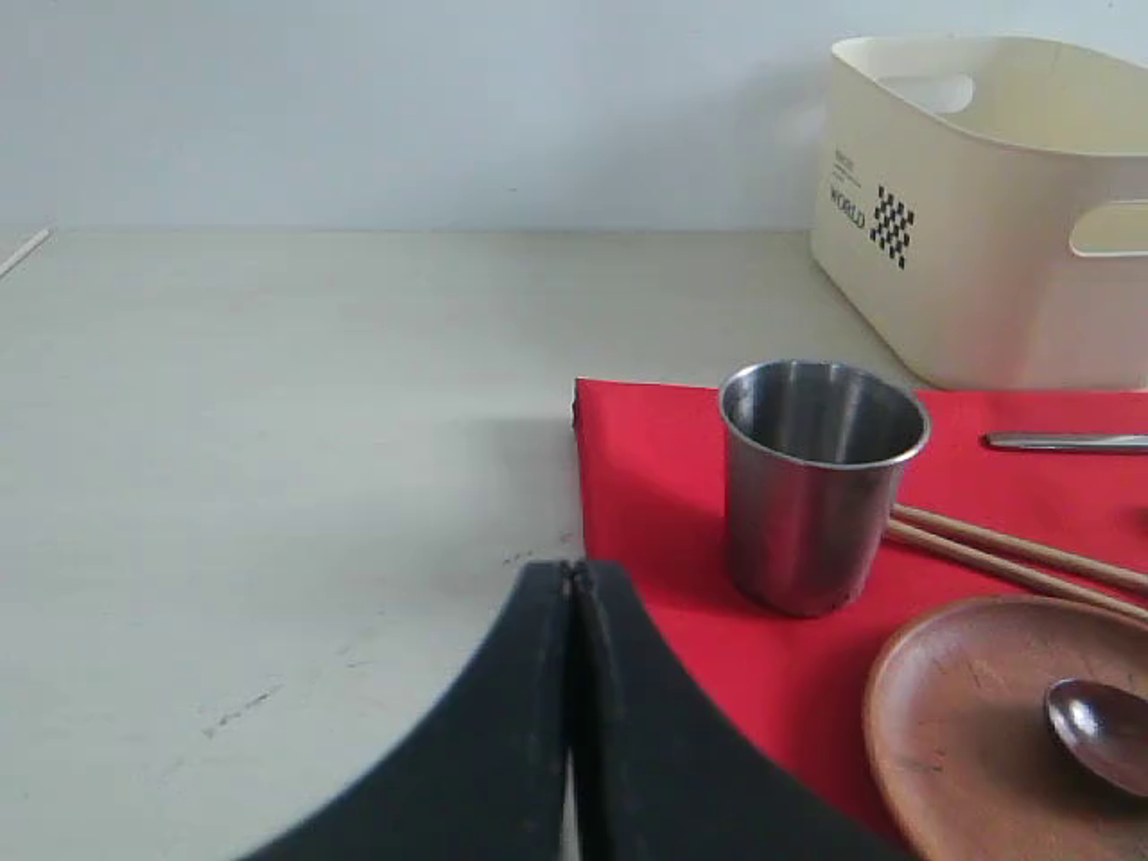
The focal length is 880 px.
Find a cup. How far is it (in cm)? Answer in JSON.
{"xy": [822, 438], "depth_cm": 35.8}
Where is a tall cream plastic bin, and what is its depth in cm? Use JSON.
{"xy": [982, 225], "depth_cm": 43.1}
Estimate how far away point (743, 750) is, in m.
0.07
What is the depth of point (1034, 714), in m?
0.30
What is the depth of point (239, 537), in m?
0.39
